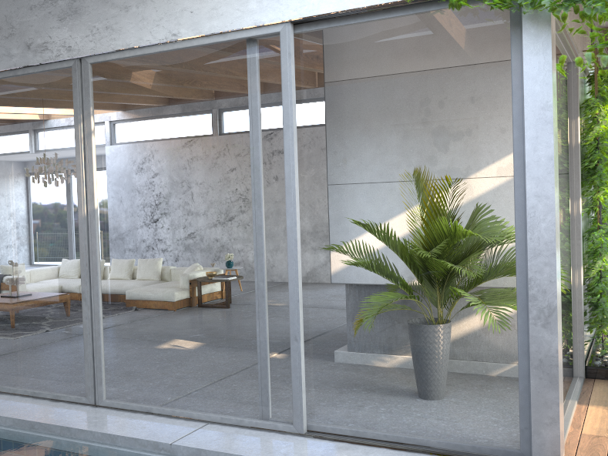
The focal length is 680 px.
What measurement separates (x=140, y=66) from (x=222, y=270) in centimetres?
164

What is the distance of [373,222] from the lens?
436 centimetres

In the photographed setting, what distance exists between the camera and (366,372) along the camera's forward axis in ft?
14.5

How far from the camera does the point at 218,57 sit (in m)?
4.72

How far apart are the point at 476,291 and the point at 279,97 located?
1.77 metres

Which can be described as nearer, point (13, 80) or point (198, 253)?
point (198, 253)

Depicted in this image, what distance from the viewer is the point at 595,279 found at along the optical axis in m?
5.66

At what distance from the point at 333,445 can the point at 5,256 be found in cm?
325

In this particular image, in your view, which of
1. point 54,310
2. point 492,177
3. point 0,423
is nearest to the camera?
point 492,177

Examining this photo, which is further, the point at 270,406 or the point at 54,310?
the point at 54,310

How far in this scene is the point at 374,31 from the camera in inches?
169

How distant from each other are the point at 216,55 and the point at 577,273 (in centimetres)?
333

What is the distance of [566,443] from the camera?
4.21 metres

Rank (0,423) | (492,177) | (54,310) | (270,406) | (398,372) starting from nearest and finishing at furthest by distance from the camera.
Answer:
(492,177), (398,372), (270,406), (0,423), (54,310)

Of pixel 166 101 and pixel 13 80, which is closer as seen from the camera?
pixel 166 101

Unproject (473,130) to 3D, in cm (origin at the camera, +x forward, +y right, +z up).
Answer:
(406, 100, 58)

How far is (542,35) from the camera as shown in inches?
149

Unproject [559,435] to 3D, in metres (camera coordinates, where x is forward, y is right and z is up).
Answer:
(3.84, 1.42, -1.15)

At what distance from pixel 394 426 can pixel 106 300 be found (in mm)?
2395

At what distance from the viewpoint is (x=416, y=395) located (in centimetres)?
429

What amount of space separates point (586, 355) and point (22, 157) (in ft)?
16.9

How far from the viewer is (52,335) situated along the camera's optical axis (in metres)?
5.54

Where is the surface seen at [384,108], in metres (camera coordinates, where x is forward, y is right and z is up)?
(4.29, 0.51, 0.75)
